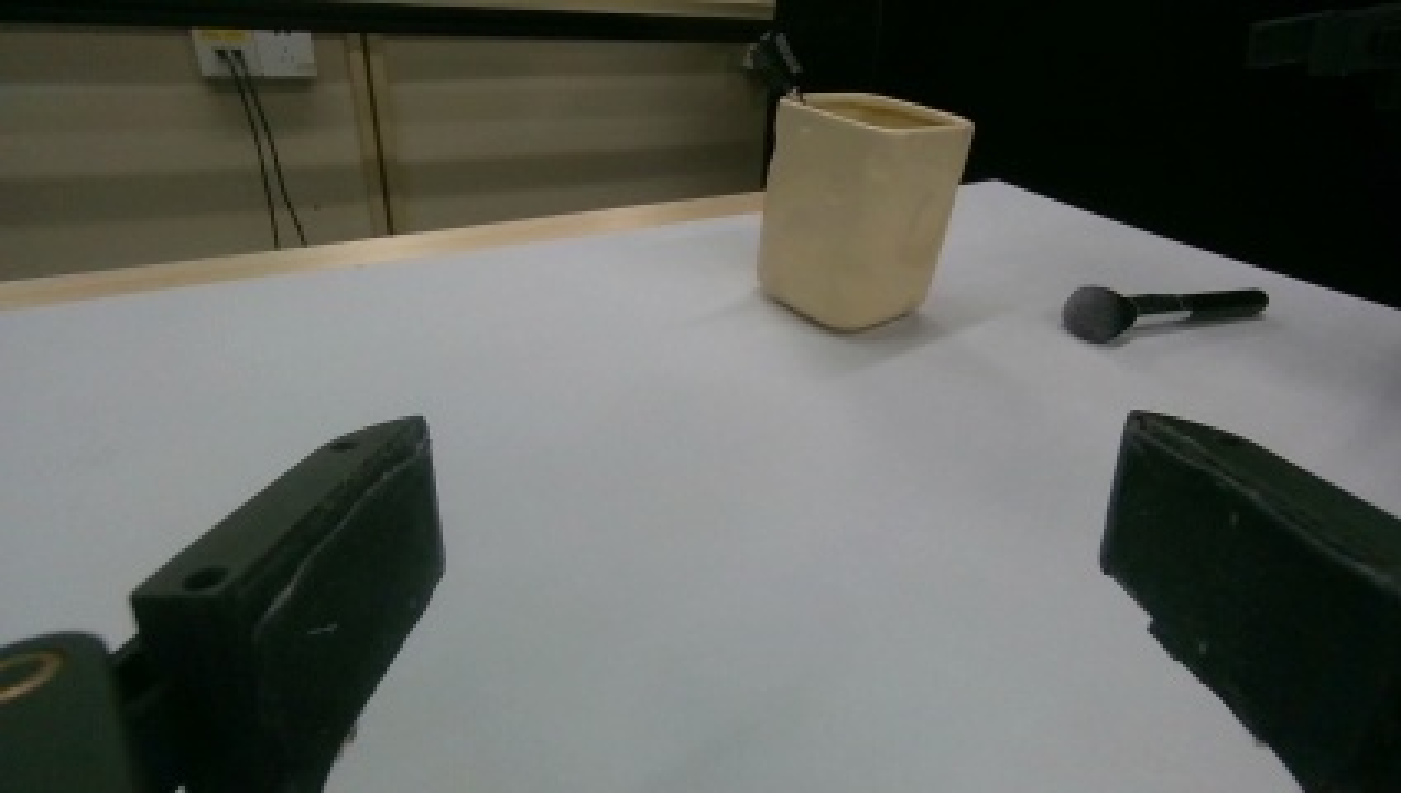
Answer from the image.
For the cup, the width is 9.6 cm.
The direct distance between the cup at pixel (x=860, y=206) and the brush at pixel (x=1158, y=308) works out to 21.1 cm.
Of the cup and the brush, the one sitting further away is the brush.
